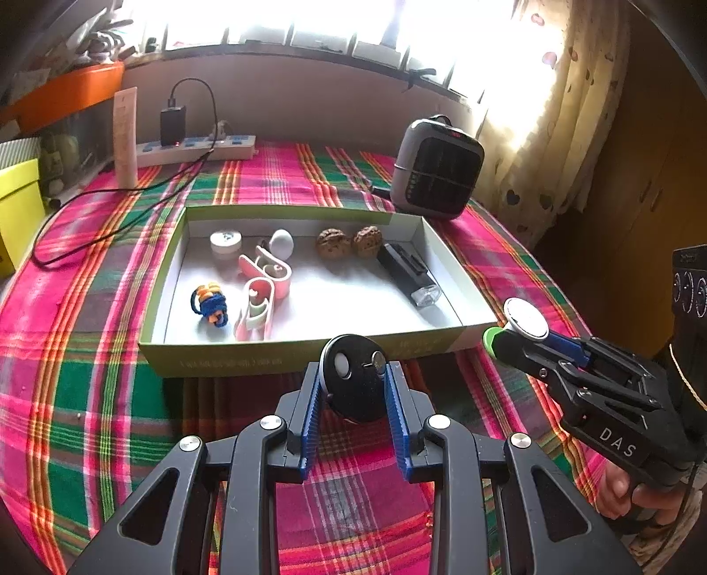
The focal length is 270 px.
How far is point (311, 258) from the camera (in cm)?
23.8
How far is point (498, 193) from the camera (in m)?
0.71
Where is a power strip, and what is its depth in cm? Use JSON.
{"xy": [195, 148], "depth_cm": 33.0}
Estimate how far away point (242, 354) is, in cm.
13.3
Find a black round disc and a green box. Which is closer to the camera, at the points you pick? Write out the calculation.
Black round disc: pixel (354, 381), depth ≈ 10.7 cm
Green box: pixel (221, 354), depth ≈ 12.8 cm
Depths: 10.7 < 12.8
Closer to the camera: black round disc
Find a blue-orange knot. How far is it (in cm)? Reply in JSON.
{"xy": [210, 305], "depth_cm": 15.9}
